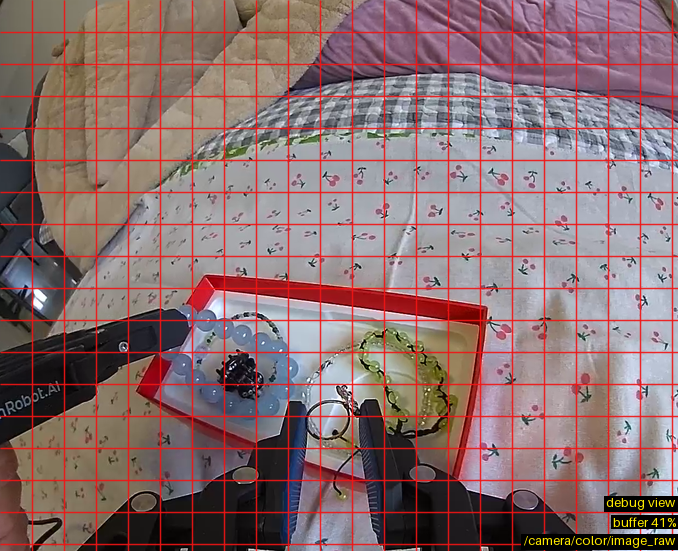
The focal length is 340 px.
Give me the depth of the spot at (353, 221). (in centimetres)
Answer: 29.3 cm
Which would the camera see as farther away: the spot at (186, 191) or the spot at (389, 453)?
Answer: the spot at (186, 191)
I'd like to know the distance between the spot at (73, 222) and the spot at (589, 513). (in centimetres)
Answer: 82.9 cm
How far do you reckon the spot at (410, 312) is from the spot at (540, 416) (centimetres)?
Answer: 9.5 cm
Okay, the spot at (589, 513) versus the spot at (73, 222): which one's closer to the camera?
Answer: the spot at (589, 513)
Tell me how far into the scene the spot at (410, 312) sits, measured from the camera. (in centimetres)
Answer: 17.0 cm
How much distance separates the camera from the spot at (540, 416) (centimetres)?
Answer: 15.0 cm
